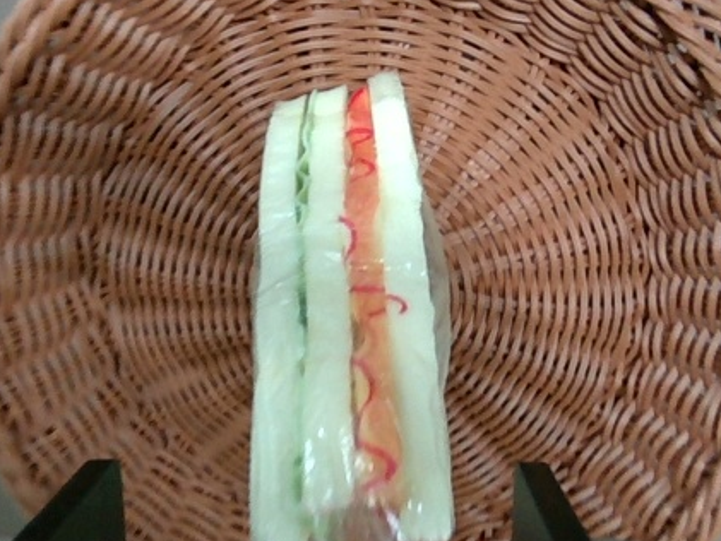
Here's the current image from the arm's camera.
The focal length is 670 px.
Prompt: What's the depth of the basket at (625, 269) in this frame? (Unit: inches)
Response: 10.0

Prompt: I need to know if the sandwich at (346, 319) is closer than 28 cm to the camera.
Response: Yep.

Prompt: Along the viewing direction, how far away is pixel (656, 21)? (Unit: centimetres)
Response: 19.8

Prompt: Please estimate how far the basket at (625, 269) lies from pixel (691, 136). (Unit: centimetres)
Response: 5.8

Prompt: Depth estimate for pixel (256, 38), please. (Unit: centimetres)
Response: 24.5

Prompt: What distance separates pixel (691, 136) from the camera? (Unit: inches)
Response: 8.5

